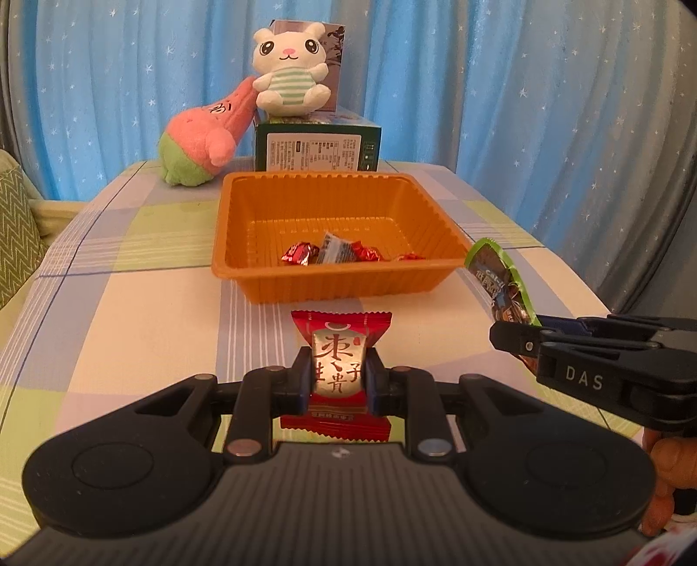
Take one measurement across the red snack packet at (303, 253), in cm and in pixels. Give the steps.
Real size ~ 3.7 cm
Opposite edges: (285, 252), (317, 254)
Apparent size = sqrt((317 - 285)**2 + (254 - 252)**2) = 32 px
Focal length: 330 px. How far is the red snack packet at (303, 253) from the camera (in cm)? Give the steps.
Depth = focal length * real size / apparent size = 330 * 3.7 / 32 = 38.2 cm
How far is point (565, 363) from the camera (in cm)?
11.2
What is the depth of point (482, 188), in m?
0.91
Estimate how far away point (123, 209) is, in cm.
44.9
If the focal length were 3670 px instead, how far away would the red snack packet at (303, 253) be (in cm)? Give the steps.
Depth = focal length * real size / apparent size = 3670 * 3.7 / 32 = 424.3 cm
